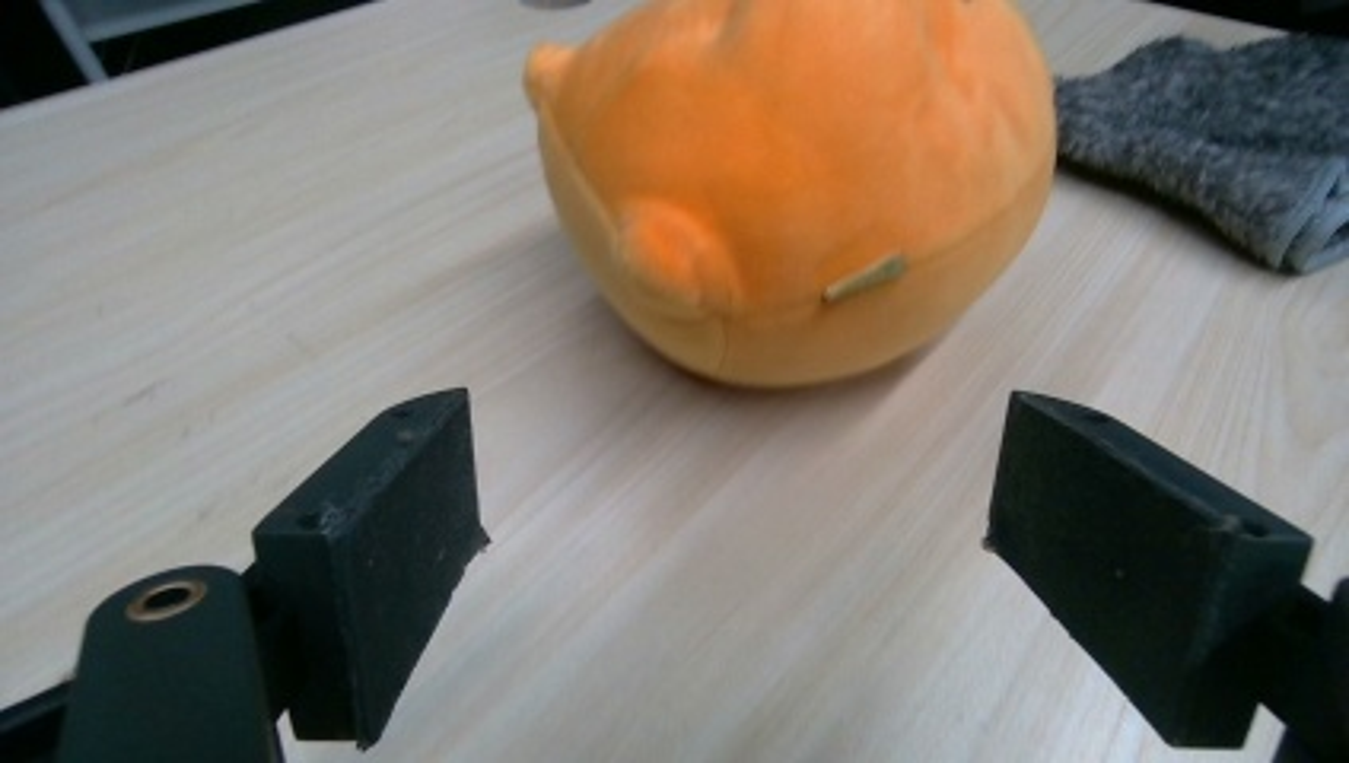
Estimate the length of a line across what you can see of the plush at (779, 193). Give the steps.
Actual size ≈ 12.8 cm
Endpoints: (552, 193), (1048, 193)
Size in the image = 1048 - 552 = 496 px
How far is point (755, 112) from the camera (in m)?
0.147
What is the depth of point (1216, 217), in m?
0.262
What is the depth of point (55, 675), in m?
0.158
